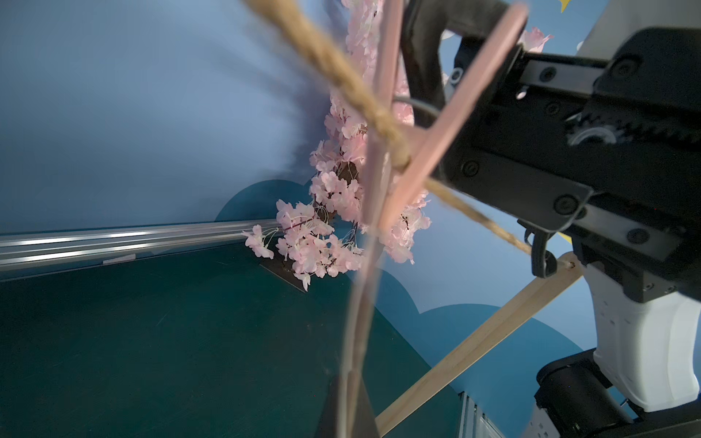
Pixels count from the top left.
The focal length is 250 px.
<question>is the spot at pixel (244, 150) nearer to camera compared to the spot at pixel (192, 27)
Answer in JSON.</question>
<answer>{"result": false}</answer>
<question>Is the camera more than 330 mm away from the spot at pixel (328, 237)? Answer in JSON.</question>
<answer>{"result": true}</answer>
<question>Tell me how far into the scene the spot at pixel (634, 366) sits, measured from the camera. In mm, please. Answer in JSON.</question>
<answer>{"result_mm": 233}</answer>
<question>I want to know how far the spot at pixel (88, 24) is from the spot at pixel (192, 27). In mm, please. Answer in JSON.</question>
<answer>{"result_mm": 100}</answer>
